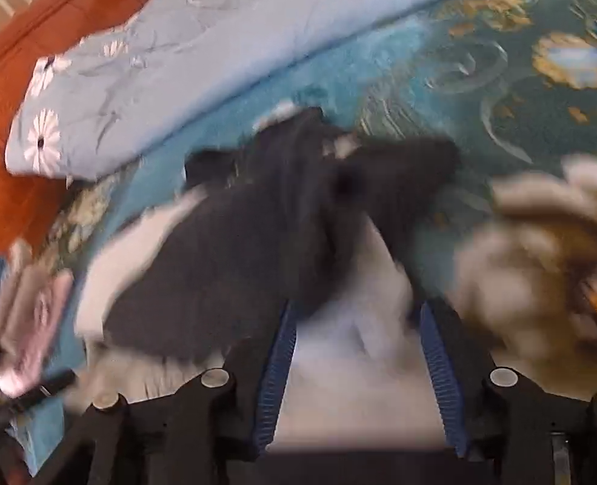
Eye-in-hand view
Q1. Give me the depth of the surface at [582, 293].
A1. About 13.2 cm.

Q2. Find the distance between the surface at [513, 229] and the surface at [569, 234].
A2. About 3.2 cm.

Q3. I want to know how far the surface at [471, 445] is from the camera.
A3. About 6.2 cm.

Q4. How much farther from the camera is the surface at [350, 2] than the surface at [569, 234]?
A4. About 26.5 cm.

